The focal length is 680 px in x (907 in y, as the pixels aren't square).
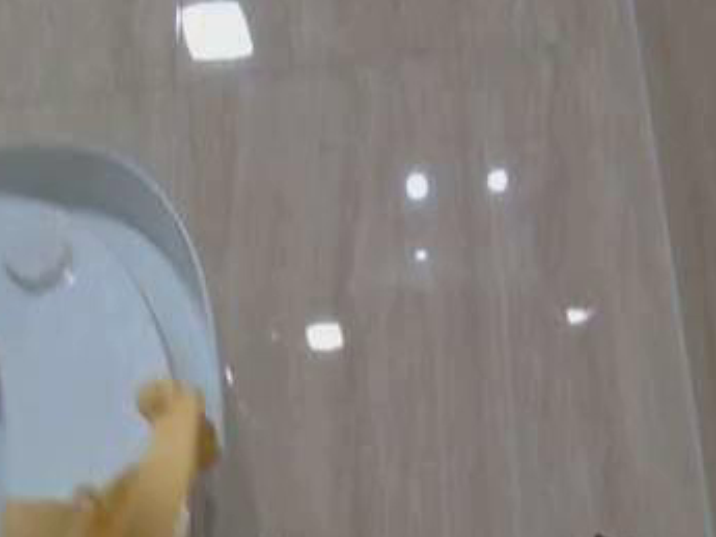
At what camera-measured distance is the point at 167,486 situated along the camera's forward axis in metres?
0.217

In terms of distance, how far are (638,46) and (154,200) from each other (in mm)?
449

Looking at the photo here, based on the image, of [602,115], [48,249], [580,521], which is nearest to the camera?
[48,249]

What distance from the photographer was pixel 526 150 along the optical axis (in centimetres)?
59.5

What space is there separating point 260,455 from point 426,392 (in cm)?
13.9

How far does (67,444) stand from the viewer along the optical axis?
0.276 metres

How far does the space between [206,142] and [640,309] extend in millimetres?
424

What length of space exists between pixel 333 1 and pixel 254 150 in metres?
0.151

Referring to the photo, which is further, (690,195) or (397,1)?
(397,1)

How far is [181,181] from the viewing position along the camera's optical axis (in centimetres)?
67.5

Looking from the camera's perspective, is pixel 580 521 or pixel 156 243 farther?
pixel 580 521

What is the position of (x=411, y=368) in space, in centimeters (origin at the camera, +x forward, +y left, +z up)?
(53.9, -4.5, -6.0)

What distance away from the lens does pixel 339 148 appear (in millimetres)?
646

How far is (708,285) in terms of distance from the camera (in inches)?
18.74

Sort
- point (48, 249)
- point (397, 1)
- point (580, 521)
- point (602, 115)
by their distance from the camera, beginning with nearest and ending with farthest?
point (48, 249), point (580, 521), point (602, 115), point (397, 1)

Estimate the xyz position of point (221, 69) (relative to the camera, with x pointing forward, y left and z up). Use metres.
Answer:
(0.717, 0.138, 0.151)

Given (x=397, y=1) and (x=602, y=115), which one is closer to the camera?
(x=602, y=115)

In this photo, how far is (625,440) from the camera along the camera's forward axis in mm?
474

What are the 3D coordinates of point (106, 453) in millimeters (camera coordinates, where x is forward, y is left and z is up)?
(266, 98, -54)

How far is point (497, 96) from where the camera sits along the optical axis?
0.626 metres

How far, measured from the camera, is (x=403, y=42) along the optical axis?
2.221 ft

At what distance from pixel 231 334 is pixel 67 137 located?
26.8 centimetres

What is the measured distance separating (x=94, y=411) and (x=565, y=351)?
0.356 metres
